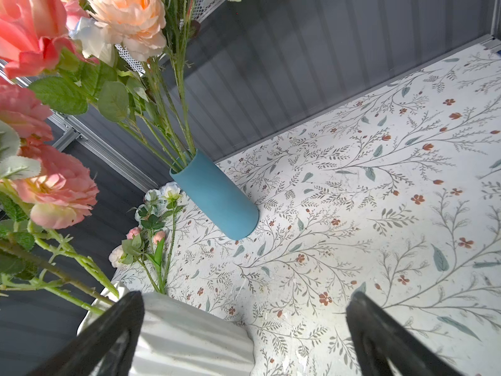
the depth move for the white vase located at 188,342 to reach the pink bloom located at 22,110, relative to the camera, is closer
Horizontally in the image, the white vase located at 188,342 is, relative to the pink bloom, to the right.
Pushing the pink bloom to the blue vase located at 207,185 moves it, in depth from the camera, farther
Which way the blue vase located at 207,185 moves to reach the pink bloom, left or right in the image: left.
